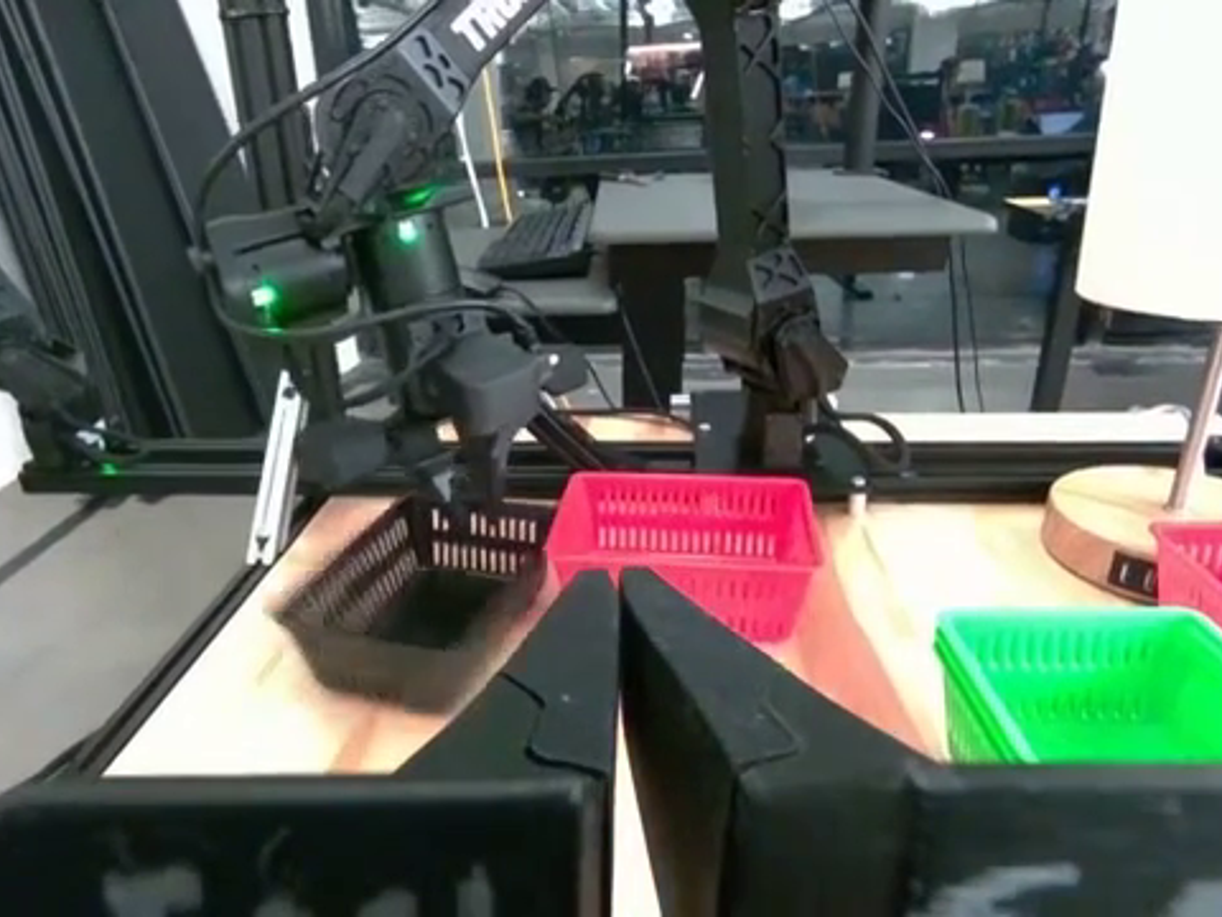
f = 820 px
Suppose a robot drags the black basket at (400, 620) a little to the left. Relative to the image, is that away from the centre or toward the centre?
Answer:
away from the centre
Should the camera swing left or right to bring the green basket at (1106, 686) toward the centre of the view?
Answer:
right
